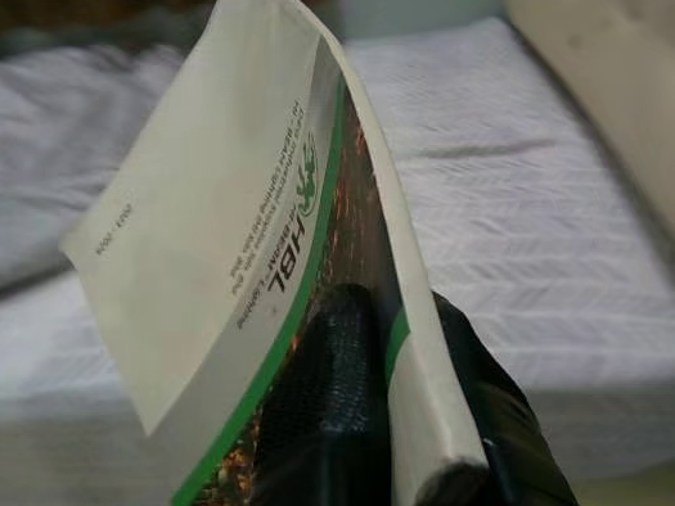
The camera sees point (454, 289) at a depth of 0.477 meters.
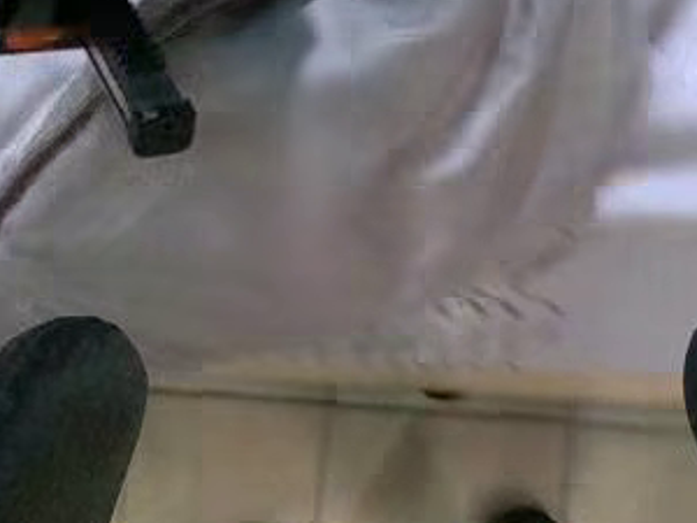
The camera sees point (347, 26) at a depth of 0.244 meters.
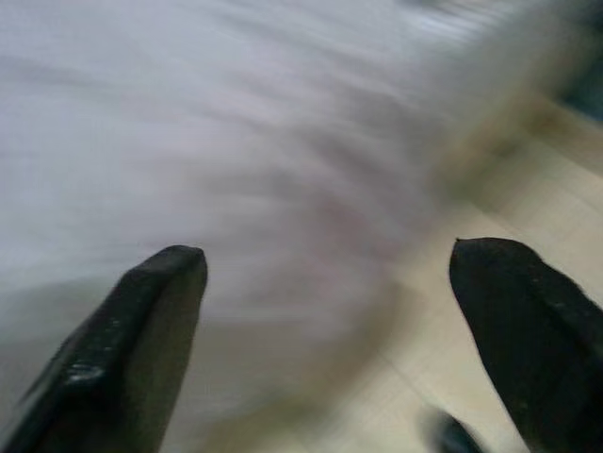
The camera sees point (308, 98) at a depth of 0.306 meters.
